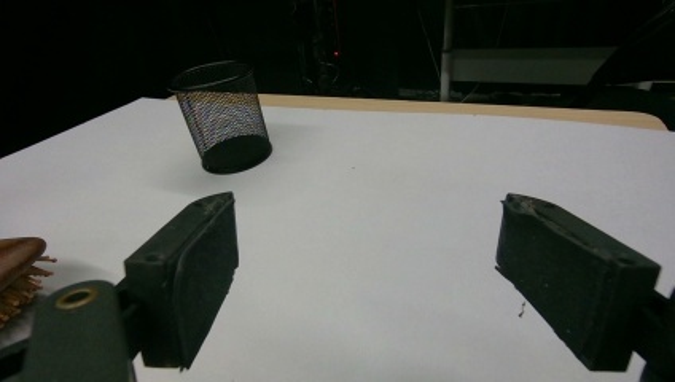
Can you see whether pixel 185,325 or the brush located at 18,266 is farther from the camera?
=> brush located at 18,266
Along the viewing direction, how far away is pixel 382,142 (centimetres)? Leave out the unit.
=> 38.9
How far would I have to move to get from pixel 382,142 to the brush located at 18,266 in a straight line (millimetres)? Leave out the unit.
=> 326
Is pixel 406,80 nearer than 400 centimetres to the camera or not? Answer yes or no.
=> Yes
